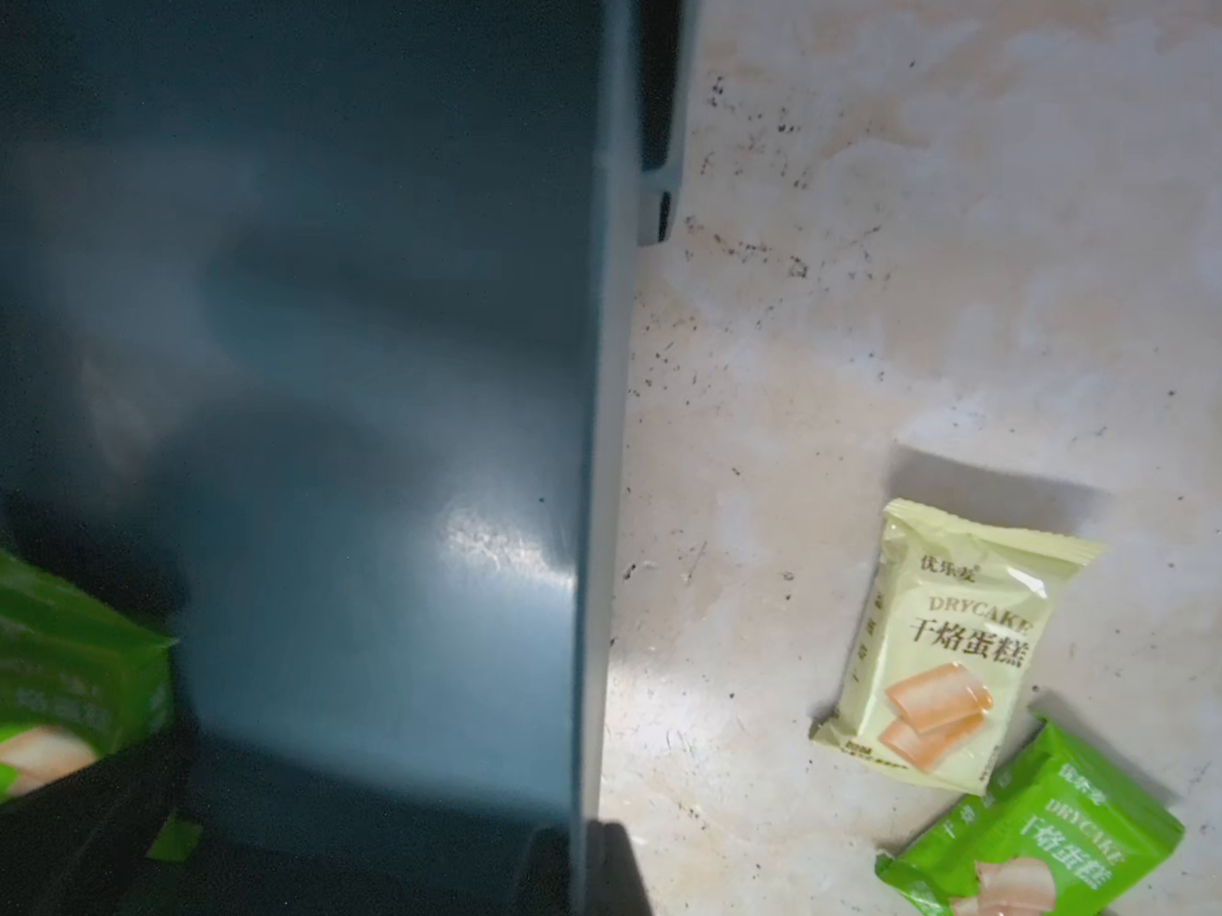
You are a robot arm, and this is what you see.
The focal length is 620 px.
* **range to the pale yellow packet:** 17.9 cm
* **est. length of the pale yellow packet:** 7.9 cm
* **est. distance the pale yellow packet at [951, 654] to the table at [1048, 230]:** 11.1 cm
